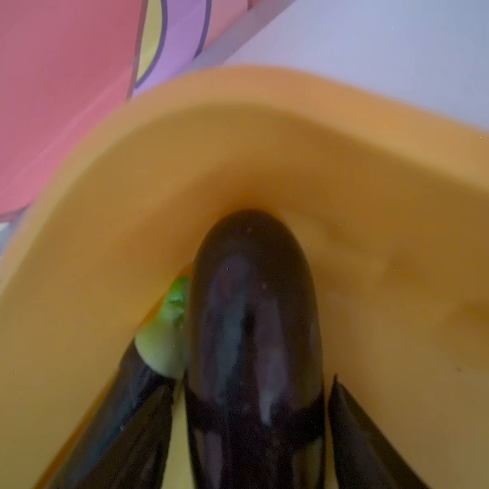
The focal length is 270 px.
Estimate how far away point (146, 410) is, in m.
0.08
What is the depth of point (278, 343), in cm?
7.1
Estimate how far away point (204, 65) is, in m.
0.17
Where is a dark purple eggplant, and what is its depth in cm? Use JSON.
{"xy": [253, 379], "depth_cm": 6.9}
